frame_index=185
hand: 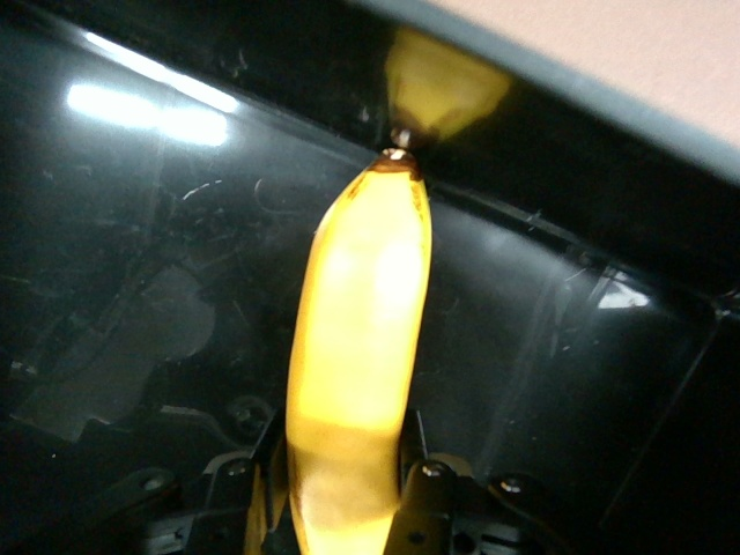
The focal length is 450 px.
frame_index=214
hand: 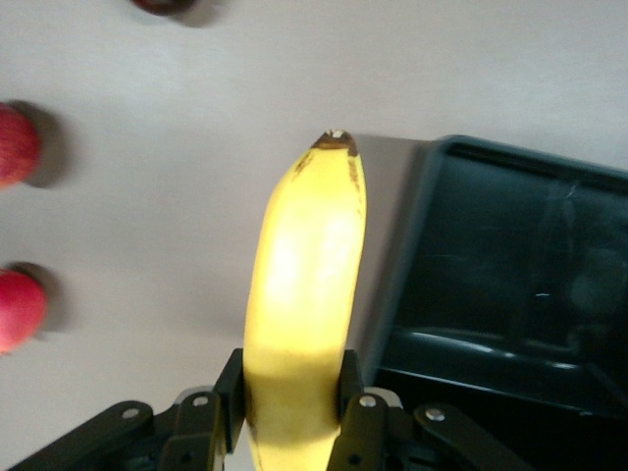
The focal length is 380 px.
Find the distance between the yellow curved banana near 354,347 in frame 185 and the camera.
approximately 12.2 cm
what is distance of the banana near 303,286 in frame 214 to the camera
approximately 12.1 cm
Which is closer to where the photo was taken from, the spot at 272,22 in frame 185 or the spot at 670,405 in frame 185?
the spot at 272,22 in frame 185
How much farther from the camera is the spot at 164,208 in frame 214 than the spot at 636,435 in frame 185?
16.8 cm
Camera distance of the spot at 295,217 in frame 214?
approximately 12.0 cm
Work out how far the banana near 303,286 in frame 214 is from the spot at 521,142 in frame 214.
approximately 26.9 cm
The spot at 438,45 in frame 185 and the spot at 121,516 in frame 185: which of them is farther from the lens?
the spot at 121,516 in frame 185
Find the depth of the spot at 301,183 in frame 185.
approximately 15.5 cm
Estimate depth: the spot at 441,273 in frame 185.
approximately 16.2 cm
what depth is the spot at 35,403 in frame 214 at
approximately 42.7 cm
